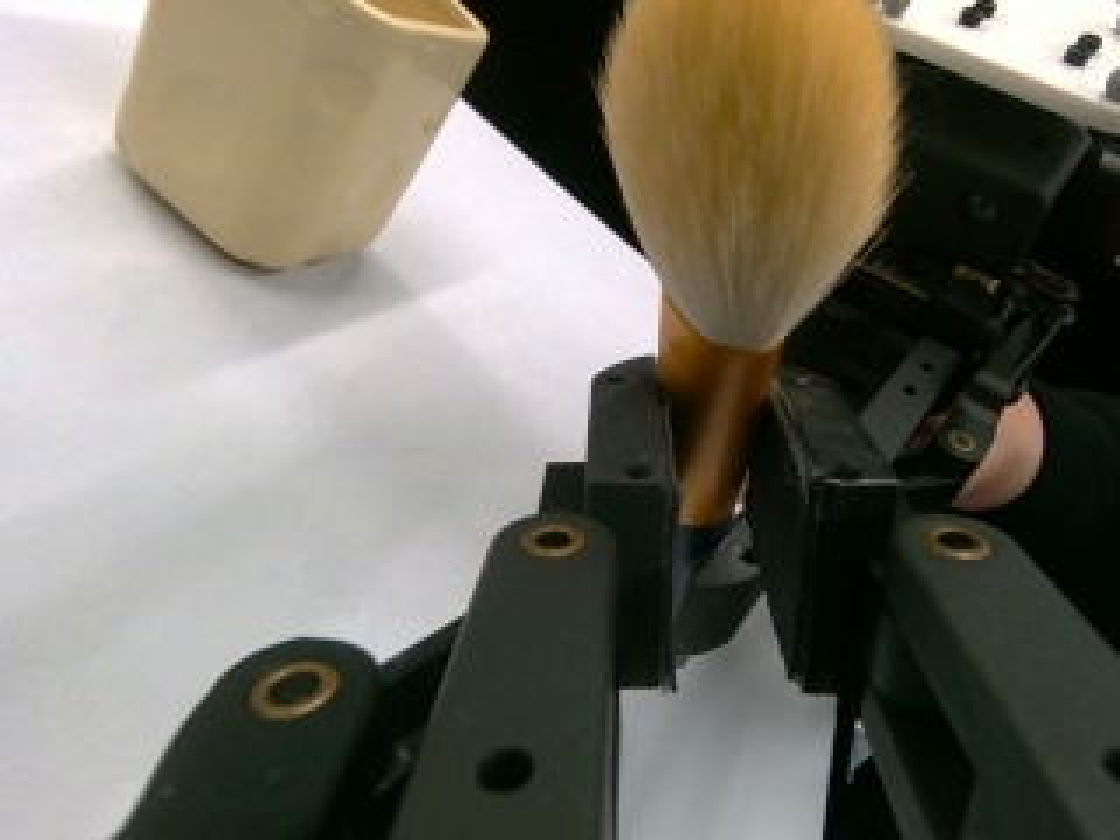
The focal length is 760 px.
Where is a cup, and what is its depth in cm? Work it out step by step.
Location: (299, 117)
Edges: (117, 134), (435, 134)
Apparent span = 435 - 117 = 318 px
Actual span ≈ 11.0 cm
Distance = focal length × actual span / apparent span = 760 × 11.0 / 318 = 26.3 cm
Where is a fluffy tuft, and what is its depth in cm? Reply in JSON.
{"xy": [754, 148], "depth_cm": 7.1}
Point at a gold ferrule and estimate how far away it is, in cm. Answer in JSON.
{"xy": [712, 400], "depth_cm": 9.2}
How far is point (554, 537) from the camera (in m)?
0.075
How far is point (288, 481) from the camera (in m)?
0.235
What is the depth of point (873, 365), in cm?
17.9
